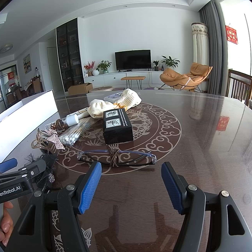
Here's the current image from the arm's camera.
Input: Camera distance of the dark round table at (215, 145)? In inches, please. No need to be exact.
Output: 8
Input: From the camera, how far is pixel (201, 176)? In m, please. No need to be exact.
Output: 0.15
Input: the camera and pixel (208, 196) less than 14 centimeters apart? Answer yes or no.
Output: Yes.
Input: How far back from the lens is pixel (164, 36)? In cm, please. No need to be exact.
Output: 219
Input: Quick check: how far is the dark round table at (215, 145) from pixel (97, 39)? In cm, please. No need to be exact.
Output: 346
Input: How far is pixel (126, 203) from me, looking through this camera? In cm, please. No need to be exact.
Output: 13
